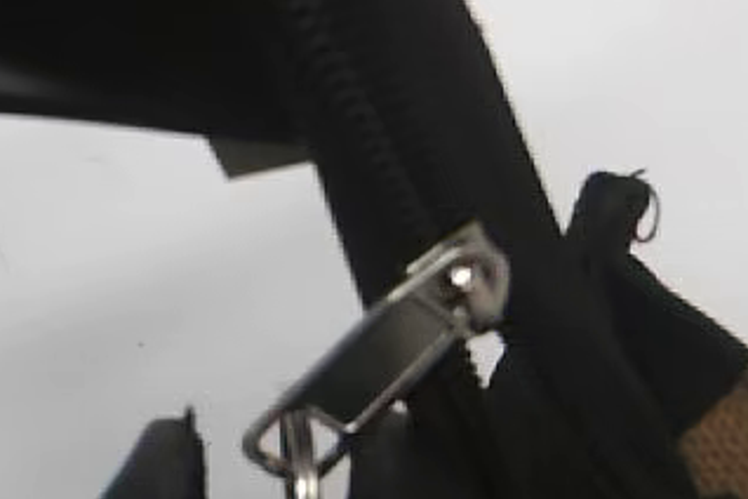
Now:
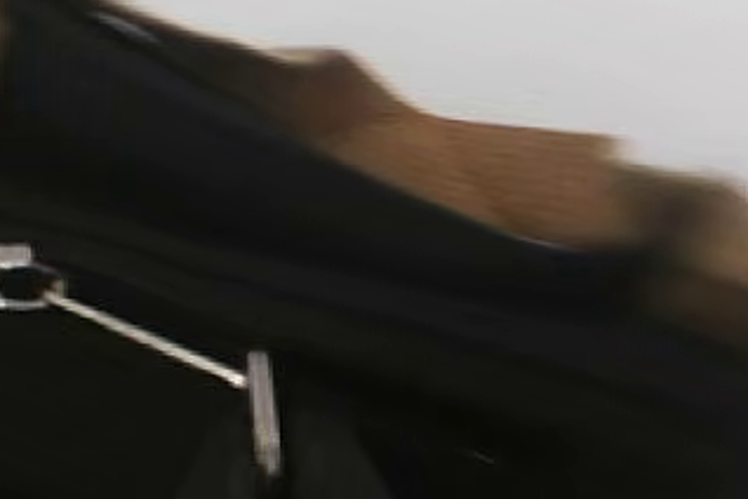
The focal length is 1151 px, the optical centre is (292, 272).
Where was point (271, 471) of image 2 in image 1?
on the gripper
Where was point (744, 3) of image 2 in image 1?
out of view
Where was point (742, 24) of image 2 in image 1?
out of view
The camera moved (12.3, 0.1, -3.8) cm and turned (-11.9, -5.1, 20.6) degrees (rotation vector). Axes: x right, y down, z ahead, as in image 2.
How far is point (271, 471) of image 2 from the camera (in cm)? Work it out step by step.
In image 1: it moves with the camera, so can't triangulate
Estimated depth ≈ 10.7 cm
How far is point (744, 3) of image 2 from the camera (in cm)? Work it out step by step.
In image 1: out of view, so can't triangulate
Estimated depth ≈ 34.6 cm
